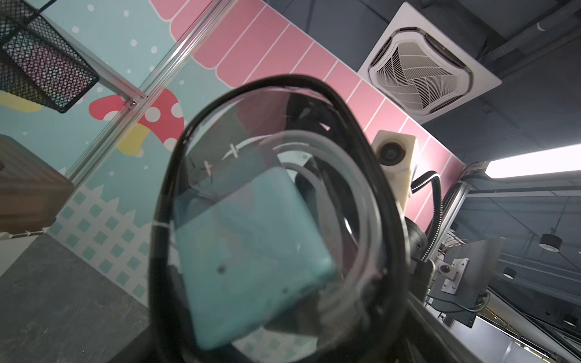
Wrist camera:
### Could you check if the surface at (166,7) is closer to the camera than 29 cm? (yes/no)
no

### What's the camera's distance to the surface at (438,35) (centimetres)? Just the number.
161.6

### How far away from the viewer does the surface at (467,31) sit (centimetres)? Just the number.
170.6

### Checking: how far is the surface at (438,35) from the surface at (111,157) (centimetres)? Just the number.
218.7

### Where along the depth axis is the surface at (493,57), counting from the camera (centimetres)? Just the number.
167.3

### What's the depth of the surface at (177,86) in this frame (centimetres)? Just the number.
70.3

